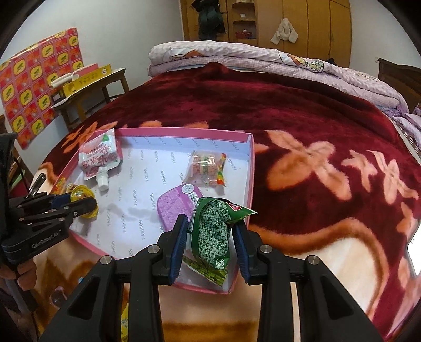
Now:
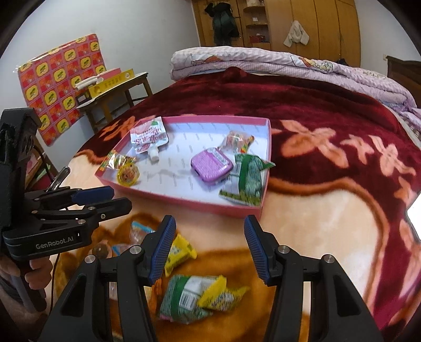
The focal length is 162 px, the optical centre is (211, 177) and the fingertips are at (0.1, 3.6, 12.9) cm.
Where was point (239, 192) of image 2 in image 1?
[194, 257]
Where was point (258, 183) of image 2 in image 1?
[222, 245]
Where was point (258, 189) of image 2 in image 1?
[221, 254]
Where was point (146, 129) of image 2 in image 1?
[96, 146]
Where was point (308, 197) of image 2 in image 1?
[301, 255]
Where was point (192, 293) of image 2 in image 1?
out of view
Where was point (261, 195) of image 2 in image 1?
[227, 264]
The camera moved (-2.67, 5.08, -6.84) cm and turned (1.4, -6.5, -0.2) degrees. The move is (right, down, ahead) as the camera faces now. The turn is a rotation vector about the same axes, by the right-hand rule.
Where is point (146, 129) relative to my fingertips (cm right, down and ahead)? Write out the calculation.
In image 1: (96, 146)
Lens distortion: too large to triangulate
Depth by eye: about 29.4 cm
Right of the camera: about -12.7 cm
Down from the camera: about -9.5 cm
Offset = (right, down, depth) - fingertips = (-12.7, -9.5, 29.4) - (0.1, 3.6, 12.9) = (-12.8, -13.1, 16.5) cm
If I closed now, would that point be between the fingertips? no
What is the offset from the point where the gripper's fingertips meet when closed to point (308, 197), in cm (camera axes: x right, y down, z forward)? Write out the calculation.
In image 1: (301, 255)
Lens distortion: too large to triangulate
Depth by eye: about 18.0 cm
Right of the camera: about 12.5 cm
Down from the camera: about 2.7 cm
Offset = (right, down, depth) - fingertips = (12.5, 2.7, 18.0) - (0.1, 3.6, 12.9) = (12.4, -0.9, 5.1) cm
If I closed now, would that point be between the fingertips? no
